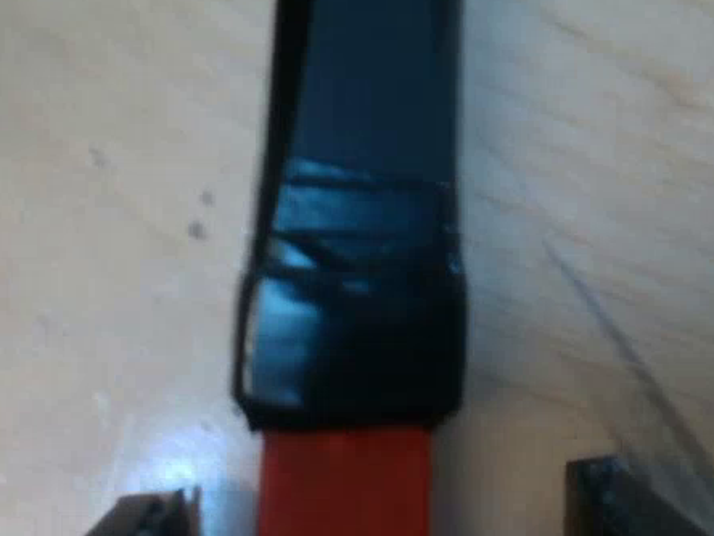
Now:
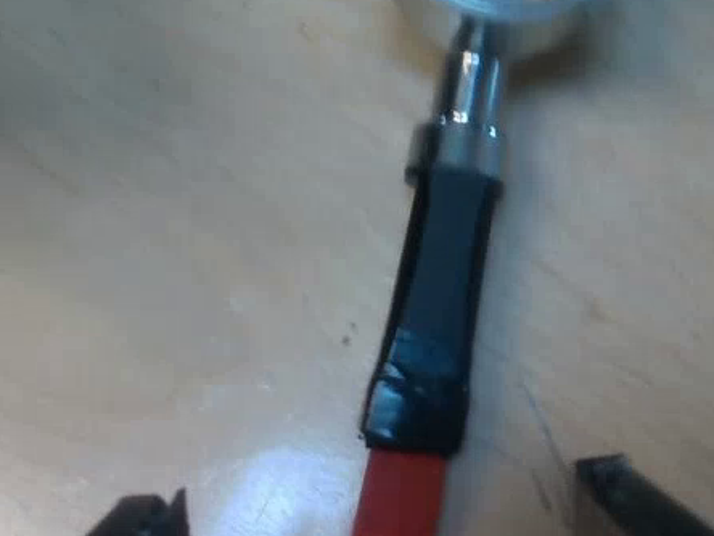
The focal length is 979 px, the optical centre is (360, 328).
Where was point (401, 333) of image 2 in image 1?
[295, 169]
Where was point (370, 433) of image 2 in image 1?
[255, 402]
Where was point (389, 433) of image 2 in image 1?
[297, 396]
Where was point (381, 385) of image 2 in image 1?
[267, 290]
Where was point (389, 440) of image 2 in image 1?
[298, 410]
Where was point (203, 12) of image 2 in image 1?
out of view
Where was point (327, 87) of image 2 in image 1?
out of view
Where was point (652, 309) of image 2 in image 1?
out of view
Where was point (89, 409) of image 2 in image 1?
out of view
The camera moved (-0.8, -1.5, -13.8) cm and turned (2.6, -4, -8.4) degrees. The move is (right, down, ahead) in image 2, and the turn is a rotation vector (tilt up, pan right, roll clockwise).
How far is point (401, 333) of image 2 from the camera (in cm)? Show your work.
In image 1: (295, 169)
Lens distortion: small
With the camera's turn undone = (295, 169) rotated by (-2.6, 4, 8.4) degrees = (384, 212)
Parallax in y = 212 − 333 = -121 px
Pixels from centre = 212 − 328 = -116 px
Depth = (focal length × move down − pixels from centre × move ahead) / parallax = (979 × (-1.5) − (-116) × (-13.8)) / (-121) = (-1468.5 − 1600.8) / (-121) = -3069.3 / (-121) = 25.4 cm
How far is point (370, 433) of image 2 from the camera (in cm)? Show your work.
In image 1: (255, 402)
Lens distortion: small
With the camera's turn undone = (255, 402) rotated by (-2.6, 4, 8.4) degrees = (310, 435)
Parallax in x = 310 − 370 = -60 px
Pixels from centre = 310 − 360 = -50 px
Depth = (focal length × move right − pixels from centre × move ahead) / parallax = (979 × (-0.8) − (-50) × (-13.8)) / (-60) = (-783.2 − 690) / (-60) = -1473.2 / (-60) = 24.6 cm
